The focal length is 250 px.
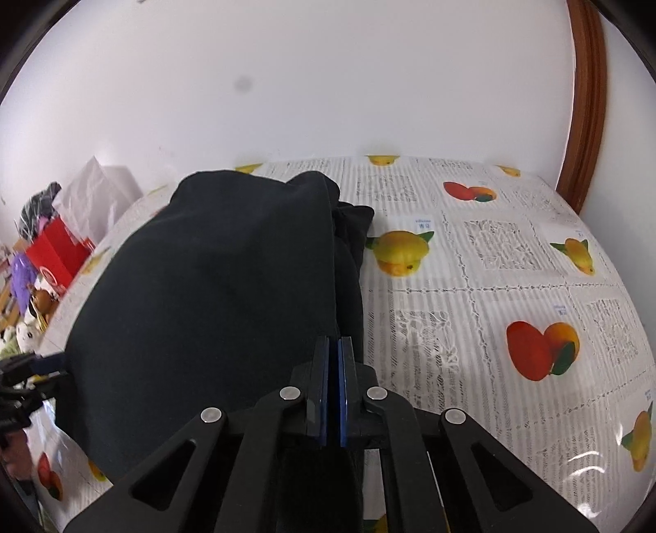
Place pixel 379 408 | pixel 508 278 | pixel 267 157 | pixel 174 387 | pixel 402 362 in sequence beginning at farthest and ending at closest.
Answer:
pixel 267 157 > pixel 508 278 > pixel 402 362 > pixel 174 387 > pixel 379 408

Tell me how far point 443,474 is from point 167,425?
0.139 m

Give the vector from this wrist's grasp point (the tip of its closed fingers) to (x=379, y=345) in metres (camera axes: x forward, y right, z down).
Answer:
(0.042, 0.032, 0.012)

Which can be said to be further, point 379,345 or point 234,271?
point 379,345

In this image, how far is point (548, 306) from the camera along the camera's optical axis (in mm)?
166

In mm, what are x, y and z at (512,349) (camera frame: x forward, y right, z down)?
(149, 136, 55)

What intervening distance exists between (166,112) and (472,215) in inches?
23.22

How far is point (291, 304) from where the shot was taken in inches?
5.14

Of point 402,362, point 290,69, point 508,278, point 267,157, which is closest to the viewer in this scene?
point 402,362

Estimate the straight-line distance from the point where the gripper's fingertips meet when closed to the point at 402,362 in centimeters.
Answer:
5.9

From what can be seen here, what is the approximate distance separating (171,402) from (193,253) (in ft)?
0.310

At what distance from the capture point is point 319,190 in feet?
0.579

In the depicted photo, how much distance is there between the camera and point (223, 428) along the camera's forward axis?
0.056 m

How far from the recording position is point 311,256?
0.146m

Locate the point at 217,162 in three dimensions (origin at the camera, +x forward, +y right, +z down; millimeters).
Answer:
(447, -241, -237)

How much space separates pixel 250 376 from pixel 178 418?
2.13 inches

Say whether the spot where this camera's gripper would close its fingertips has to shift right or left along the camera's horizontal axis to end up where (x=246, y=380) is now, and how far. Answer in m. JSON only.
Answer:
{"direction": "left", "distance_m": 0.044}

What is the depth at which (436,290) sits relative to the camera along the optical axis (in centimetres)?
19.7

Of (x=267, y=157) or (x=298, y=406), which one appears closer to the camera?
(x=298, y=406)

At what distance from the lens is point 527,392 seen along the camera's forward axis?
0.407 feet

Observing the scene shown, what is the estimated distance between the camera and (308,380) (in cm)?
7.8

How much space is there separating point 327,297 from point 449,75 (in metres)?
0.453

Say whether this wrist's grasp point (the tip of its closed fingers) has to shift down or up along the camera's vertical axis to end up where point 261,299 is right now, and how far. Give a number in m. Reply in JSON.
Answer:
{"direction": "up", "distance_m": 0.024}

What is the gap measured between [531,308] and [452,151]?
357mm

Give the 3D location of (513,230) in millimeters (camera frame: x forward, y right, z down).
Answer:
(239, 213, -54)

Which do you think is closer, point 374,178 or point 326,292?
point 326,292

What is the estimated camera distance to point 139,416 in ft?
0.333
